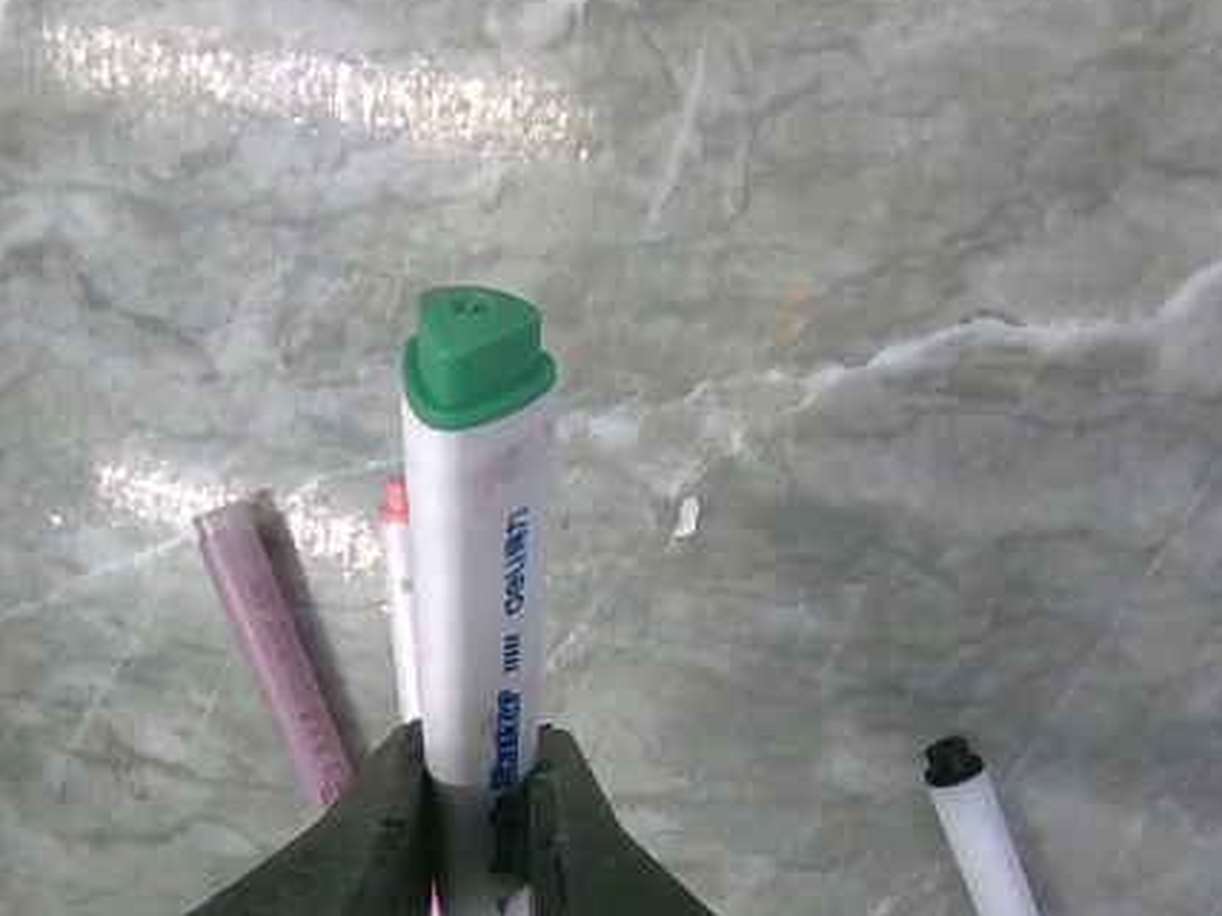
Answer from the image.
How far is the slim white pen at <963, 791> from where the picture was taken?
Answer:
187 mm
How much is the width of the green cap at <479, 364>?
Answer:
12 mm
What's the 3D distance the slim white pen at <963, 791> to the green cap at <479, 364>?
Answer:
134 mm
